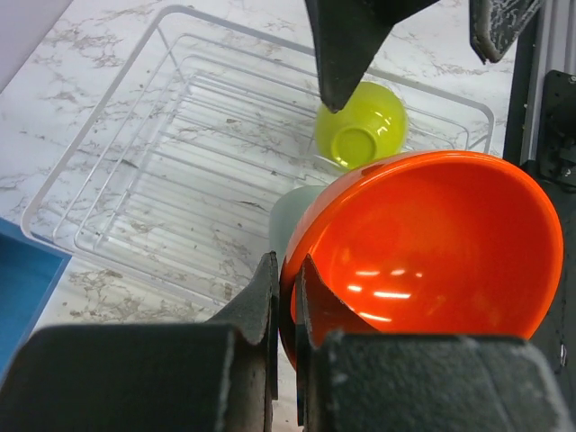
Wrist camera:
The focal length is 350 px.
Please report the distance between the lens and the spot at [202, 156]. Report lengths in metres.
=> 0.474 m
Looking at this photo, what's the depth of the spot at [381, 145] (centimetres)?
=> 37.9 cm
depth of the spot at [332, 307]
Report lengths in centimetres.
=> 8.8 cm
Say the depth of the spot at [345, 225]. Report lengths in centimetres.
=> 16.4 cm
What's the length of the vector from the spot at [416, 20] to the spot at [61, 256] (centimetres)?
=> 63.0 cm
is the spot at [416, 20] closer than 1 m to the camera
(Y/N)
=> Y
